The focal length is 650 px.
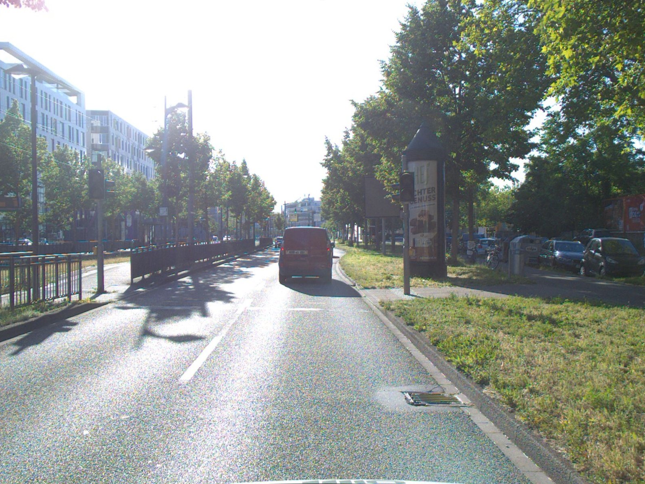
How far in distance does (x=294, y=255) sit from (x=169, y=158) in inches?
452

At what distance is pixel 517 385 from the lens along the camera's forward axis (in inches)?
245

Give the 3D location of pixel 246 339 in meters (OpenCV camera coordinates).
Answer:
(-1.18, 1.44, 10.06)

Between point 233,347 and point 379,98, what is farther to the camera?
point 379,98

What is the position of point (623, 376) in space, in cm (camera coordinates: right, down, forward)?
(299, 127, 649)

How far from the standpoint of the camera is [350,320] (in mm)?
12687

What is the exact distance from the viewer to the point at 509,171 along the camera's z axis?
28.1 metres

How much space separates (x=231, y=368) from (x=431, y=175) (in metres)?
16.2

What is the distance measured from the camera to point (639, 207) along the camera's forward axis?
49259mm

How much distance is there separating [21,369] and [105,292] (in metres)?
9.70

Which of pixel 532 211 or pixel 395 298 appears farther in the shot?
pixel 532 211

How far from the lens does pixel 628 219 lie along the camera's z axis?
2012 inches

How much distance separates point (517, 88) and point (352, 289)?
7404 mm

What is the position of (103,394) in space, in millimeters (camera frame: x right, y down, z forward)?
(-2196, 1456, 6527)

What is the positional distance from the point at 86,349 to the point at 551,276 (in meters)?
18.6

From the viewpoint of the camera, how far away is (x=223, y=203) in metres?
40.6

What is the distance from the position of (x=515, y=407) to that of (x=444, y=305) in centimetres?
767

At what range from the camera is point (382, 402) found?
6528 mm

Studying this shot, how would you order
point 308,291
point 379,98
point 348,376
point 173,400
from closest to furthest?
point 173,400 → point 348,376 → point 308,291 → point 379,98

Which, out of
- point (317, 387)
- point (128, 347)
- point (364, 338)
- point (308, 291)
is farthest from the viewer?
point (308, 291)

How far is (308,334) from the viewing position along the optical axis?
10.7 metres

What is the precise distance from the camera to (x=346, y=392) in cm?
692

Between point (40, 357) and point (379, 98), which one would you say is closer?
point (40, 357)
